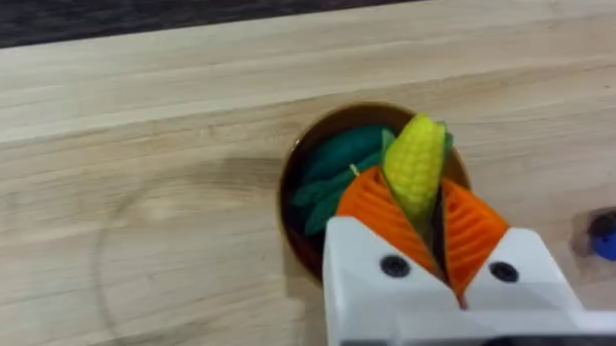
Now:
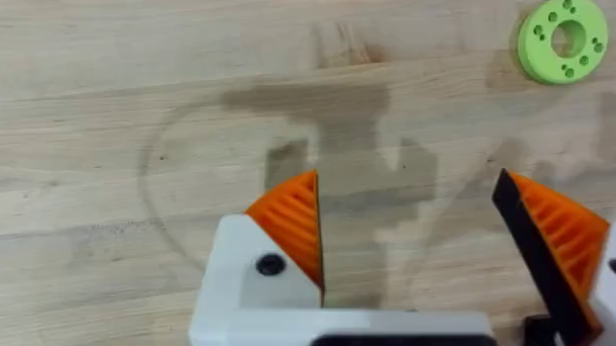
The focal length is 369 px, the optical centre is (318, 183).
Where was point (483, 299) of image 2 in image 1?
out of view
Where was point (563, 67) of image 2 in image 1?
out of view
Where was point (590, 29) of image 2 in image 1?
out of view
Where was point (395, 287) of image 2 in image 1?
out of view
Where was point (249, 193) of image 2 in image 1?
out of view
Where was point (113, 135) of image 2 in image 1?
out of view
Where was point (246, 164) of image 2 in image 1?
out of view
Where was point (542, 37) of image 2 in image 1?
out of view
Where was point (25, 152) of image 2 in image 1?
out of view
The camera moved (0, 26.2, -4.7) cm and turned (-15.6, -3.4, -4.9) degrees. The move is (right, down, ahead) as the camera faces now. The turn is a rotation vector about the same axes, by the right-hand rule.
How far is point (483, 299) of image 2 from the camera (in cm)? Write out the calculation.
Match in image 1: out of view, so can't triangulate
Depth by eye ≈ 43.4 cm
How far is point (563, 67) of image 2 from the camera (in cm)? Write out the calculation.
Match in image 1: out of view, so can't triangulate
Depth by eye ≈ 40.1 cm
